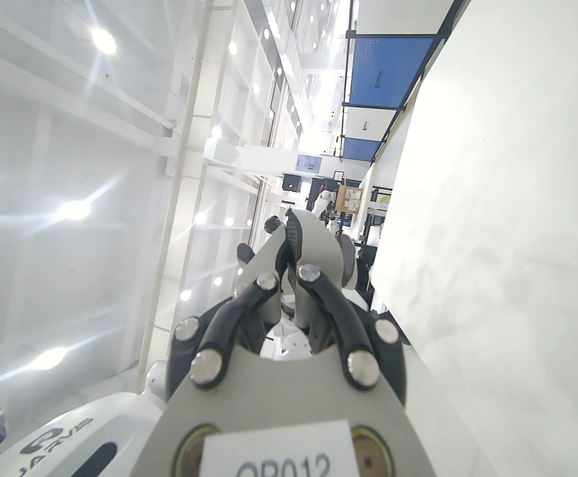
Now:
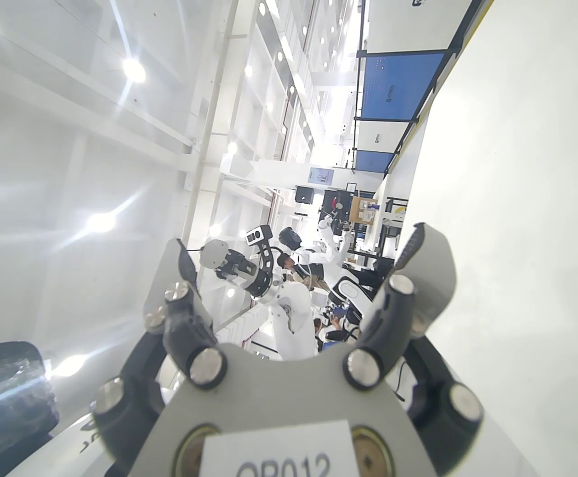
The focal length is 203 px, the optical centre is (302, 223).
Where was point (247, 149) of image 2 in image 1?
[232, 134]
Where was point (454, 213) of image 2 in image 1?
[435, 204]
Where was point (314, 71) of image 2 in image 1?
[303, 51]
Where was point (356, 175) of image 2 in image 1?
[343, 164]
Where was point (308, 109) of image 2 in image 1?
[296, 92]
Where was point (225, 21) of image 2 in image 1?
out of view
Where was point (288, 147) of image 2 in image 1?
[275, 133]
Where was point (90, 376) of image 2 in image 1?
[72, 367]
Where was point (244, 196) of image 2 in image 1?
[230, 184]
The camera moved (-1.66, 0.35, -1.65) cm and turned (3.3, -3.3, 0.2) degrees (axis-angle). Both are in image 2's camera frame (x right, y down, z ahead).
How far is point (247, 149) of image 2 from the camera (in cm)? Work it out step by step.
Same point in image 1: (232, 134)
Lens distortion: small
Corrected for the turn = (232, 134) rotated by (-3.3, 3.3, -0.2) degrees = (246, 149)
Shift in x = 246 − 247 = -1 px, too small to triangulate
Depth by eye ≈ 399.2 cm
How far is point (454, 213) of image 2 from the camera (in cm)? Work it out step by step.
Same point in image 1: (435, 204)
Lens distortion: small
Corrected for the turn = (435, 204) rotated by (-3.3, 3.3, -0.2) degrees = (452, 215)
Shift in x = 452 − 454 = -2 px, too small to triangulate
Depth by eye ≈ 30.6 cm
